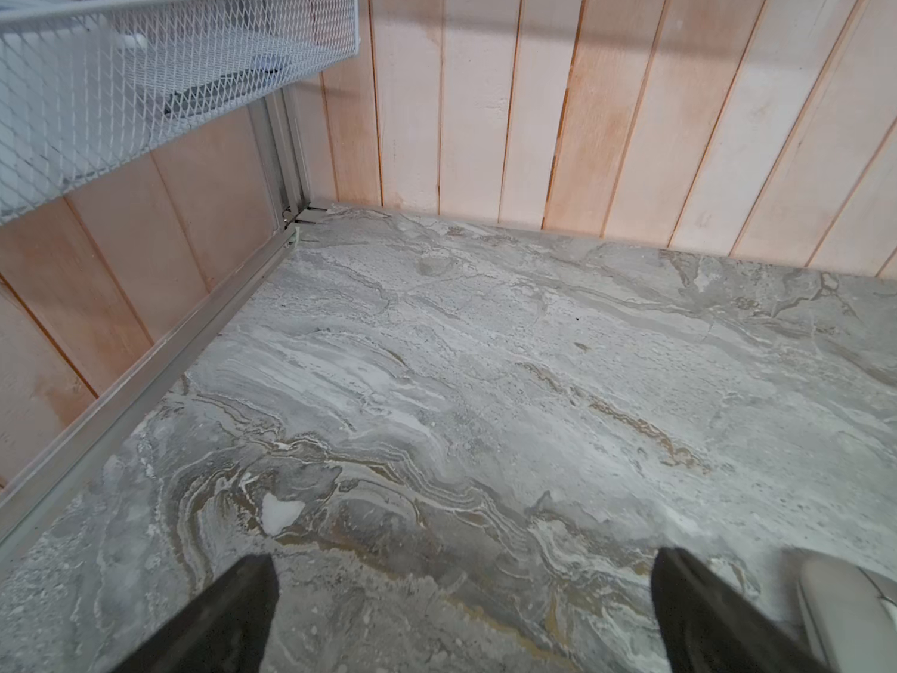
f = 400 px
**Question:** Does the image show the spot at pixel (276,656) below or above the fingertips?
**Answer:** below

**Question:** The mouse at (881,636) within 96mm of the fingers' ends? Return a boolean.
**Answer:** false

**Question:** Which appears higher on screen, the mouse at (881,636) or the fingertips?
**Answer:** the fingertips

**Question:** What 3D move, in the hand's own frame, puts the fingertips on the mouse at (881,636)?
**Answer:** 176mm right; 93mm down; 35mm forward

